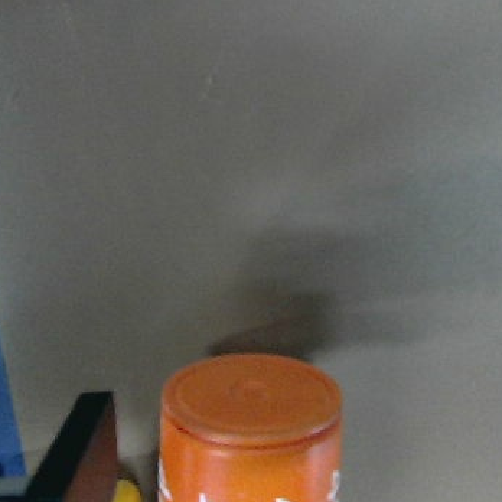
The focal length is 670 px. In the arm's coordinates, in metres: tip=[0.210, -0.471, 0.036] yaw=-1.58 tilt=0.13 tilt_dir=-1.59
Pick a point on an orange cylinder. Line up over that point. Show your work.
Orange cylinder: pixel (248, 419)
Where the gripper would land: (304, 359)
Offset right in the picture ~ -0.017 m
Offset up in the picture ~ -0.005 m
Picture right, in the arm's axes = (cos(yaw), sin(yaw)) = (cos(-1.58), sin(-1.58)) = (-0.009, -1.000)
Picture up, in the arm's axes = (-sin(yaw), cos(yaw)) = (1.000, -0.009)
Move = offset right * picture right + offset up * picture up = -0.017 * (-0.009, -1.000) + (-0.005) * (1.000, -0.009) = (-0.005, 0.017) m
Goal = tip + move = (0.210, -0.471) + (-0.005, 0.017) = (0.205, -0.454) m
Length of the move = sqrt((-0.005)**2 + 0.017**2) = 0.018 m
Already lined up (within 0.02 m)? 0.018 < 0.02, so yes
